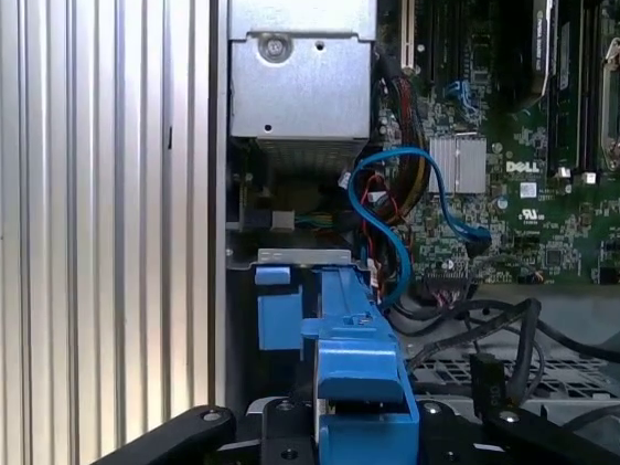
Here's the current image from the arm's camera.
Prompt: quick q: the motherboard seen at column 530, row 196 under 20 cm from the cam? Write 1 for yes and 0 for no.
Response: 0

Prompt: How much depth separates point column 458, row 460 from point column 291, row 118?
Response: 10.6 cm

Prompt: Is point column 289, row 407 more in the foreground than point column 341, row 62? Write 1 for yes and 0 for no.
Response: 1

